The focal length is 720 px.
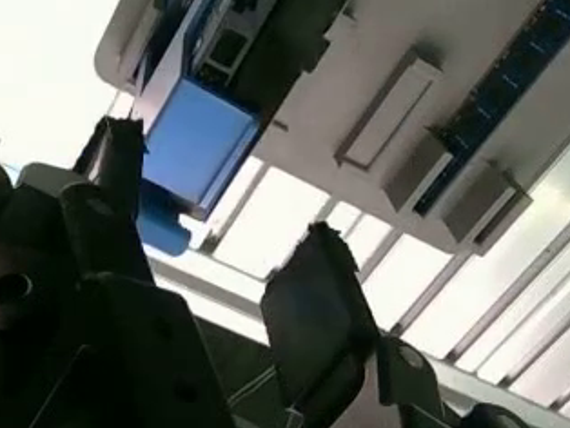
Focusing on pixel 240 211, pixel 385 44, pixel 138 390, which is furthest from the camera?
pixel 240 211

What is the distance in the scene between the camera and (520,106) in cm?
34.0

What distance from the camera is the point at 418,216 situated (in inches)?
14.19

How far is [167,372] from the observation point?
0.258 ft

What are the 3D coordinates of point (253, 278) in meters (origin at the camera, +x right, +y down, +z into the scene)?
(-0.017, 0.034, 0.376)

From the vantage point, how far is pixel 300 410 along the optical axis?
5.01 inches

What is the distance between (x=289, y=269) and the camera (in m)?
0.15

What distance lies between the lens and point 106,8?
0.980 feet

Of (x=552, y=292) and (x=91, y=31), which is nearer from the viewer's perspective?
(x=91, y=31)

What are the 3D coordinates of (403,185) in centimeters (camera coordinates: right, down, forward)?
(5.2, -1.2, 33.6)

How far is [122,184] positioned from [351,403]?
53 mm

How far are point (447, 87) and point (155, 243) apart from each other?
0.20 metres

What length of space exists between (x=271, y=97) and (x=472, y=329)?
28.2 centimetres

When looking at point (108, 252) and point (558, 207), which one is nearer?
point (108, 252)

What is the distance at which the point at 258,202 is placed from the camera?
354 millimetres

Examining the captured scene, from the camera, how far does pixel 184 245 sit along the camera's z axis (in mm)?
172

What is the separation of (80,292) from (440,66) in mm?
261

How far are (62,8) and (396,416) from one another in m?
0.25

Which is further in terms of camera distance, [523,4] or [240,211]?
[240,211]

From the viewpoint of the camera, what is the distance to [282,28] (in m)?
0.16

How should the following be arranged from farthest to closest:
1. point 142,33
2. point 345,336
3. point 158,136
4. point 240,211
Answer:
point 240,211, point 142,33, point 158,136, point 345,336

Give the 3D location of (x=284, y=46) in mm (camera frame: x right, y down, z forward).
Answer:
(-1, -37, 162)
